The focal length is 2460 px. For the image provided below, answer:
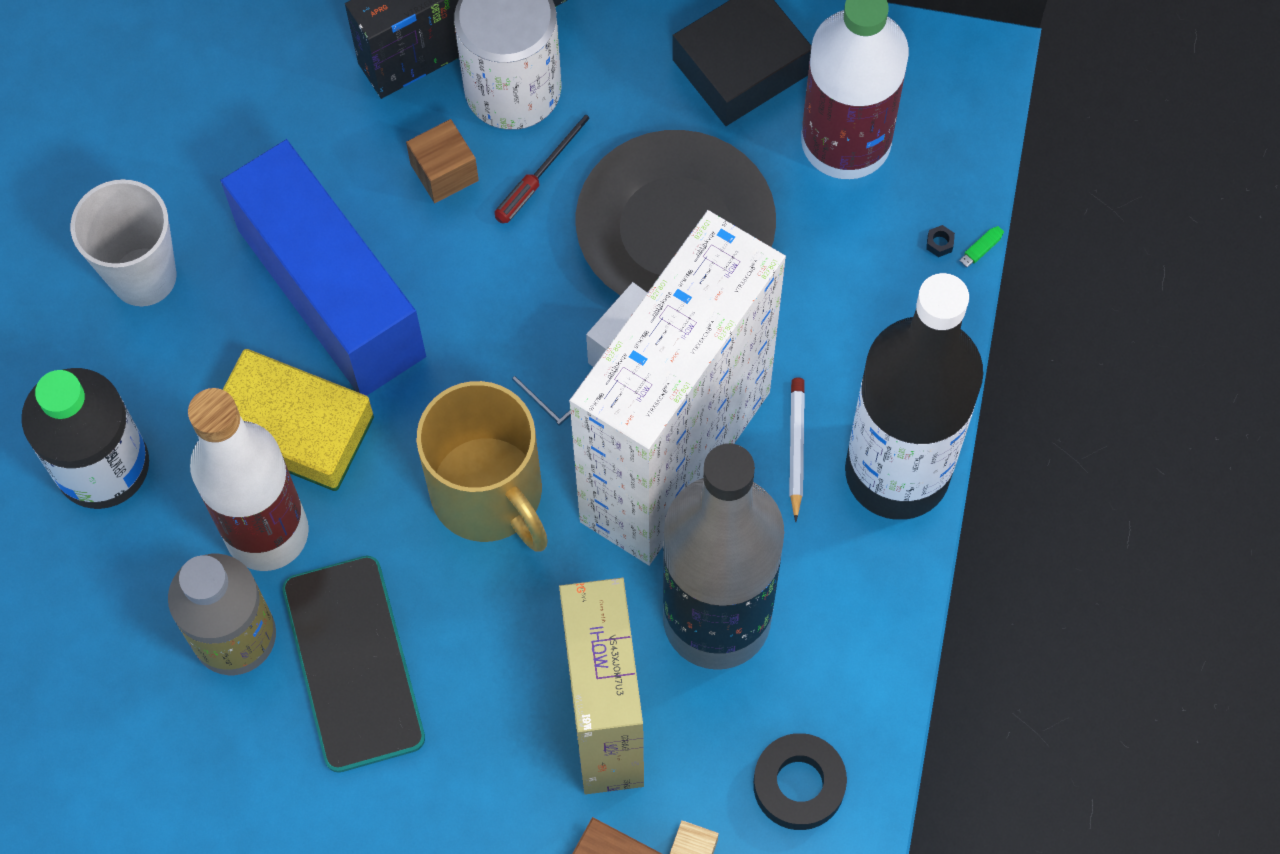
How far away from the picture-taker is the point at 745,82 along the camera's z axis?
1.837m

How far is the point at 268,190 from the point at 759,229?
0.360 m

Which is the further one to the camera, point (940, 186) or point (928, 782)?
point (928, 782)

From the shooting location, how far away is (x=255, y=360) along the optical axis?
1.759 metres

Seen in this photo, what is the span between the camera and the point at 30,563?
1.743 m

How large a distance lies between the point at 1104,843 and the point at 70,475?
111.3 cm

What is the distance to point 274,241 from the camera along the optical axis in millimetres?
1740

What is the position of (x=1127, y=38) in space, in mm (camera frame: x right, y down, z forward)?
(526, -419, 2655)

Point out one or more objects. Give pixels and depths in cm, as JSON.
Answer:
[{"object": "box", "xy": [603, 685], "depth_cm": 153.1}]

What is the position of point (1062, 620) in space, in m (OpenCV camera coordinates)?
(0.415, 0.190, 2.418)

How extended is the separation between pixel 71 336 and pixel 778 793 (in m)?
0.617

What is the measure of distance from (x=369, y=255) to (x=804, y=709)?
0.440 m

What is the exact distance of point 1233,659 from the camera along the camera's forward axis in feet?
7.881

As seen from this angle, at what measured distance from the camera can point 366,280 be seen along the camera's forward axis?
1729 millimetres

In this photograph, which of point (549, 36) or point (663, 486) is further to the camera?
point (549, 36)

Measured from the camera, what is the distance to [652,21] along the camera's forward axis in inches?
74.85

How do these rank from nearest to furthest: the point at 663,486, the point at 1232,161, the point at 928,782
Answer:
the point at 663,486, the point at 928,782, the point at 1232,161

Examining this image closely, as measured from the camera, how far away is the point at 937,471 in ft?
5.484
